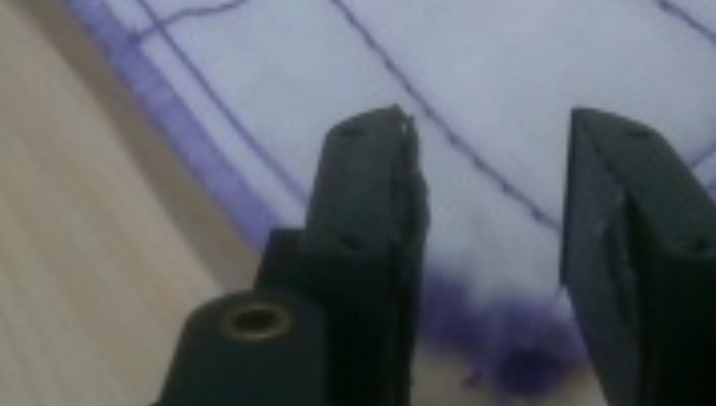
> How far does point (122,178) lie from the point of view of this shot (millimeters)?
roughly 164 millimetres
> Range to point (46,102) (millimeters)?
roughly 175 millimetres
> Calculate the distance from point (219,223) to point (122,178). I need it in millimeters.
roughly 22 millimetres
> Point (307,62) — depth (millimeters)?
roughly 169 millimetres
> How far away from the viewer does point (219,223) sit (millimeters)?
roughly 157 millimetres
